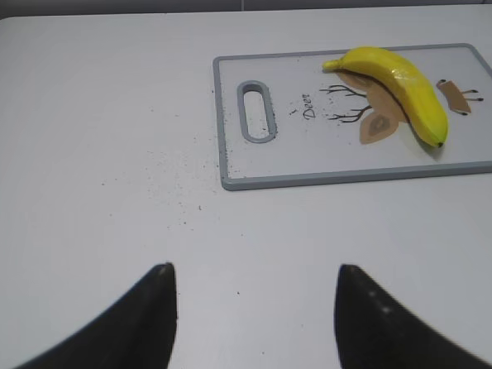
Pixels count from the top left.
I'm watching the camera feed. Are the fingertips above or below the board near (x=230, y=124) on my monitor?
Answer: Below.
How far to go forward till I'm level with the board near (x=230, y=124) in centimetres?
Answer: 37.1 centimetres.
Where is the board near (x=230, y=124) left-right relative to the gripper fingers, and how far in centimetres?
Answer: Left by 2.5 centimetres.
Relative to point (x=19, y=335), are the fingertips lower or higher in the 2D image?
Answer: Higher.
